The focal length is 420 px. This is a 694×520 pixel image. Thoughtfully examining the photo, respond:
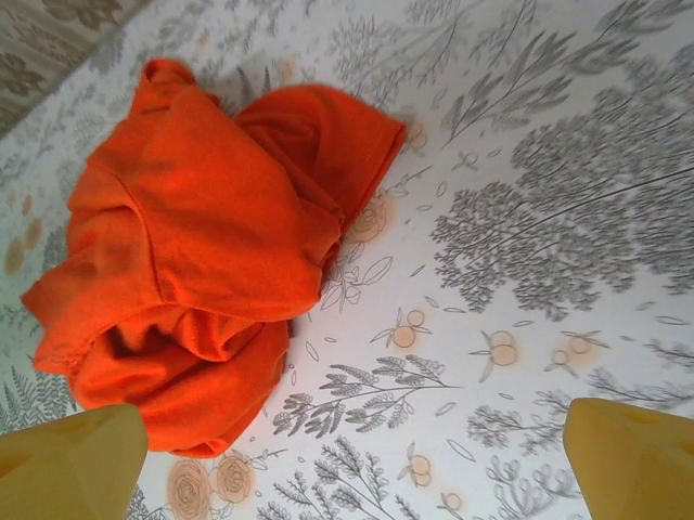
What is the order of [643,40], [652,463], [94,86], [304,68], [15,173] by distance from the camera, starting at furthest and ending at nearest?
1. [15,173]
2. [94,86]
3. [304,68]
4. [643,40]
5. [652,463]

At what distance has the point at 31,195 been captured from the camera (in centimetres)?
42.7

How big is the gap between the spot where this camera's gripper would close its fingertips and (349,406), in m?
0.13

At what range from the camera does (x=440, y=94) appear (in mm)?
218

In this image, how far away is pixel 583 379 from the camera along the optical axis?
169mm

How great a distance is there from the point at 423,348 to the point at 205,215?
0.12 metres

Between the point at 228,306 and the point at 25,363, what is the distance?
1.053 ft

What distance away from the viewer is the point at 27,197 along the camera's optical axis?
17.02 inches

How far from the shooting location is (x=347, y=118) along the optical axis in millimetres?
239

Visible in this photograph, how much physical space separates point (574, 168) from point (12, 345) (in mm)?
496

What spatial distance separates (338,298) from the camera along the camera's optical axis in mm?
231

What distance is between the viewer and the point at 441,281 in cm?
20.4

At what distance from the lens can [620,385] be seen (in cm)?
16.3

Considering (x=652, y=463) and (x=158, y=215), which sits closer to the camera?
(x=652, y=463)

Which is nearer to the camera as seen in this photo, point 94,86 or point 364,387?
point 364,387

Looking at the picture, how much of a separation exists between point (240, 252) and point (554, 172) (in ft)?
0.48

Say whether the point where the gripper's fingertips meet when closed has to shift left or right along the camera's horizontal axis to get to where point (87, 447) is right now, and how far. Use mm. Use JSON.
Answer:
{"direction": "left", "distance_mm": 48}

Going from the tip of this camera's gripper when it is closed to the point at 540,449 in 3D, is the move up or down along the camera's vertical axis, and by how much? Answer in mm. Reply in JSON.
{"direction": "down", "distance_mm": 43}

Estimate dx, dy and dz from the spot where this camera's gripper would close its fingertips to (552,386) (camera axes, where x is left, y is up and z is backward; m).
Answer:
(-0.083, -0.017, -0.081)

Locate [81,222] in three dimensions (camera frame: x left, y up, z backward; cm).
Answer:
(16.4, 2.3, -25.7)

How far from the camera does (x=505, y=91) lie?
0.660 ft

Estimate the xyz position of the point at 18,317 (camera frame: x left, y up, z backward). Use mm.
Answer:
(323, -57, -408)

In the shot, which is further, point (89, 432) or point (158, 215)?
point (158, 215)

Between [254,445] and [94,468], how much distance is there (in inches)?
7.26

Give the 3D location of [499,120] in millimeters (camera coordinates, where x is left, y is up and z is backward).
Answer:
(-71, 66, -201)

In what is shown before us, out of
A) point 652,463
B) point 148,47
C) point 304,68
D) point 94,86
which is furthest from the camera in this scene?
point 94,86

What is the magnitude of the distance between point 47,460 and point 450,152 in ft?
0.64
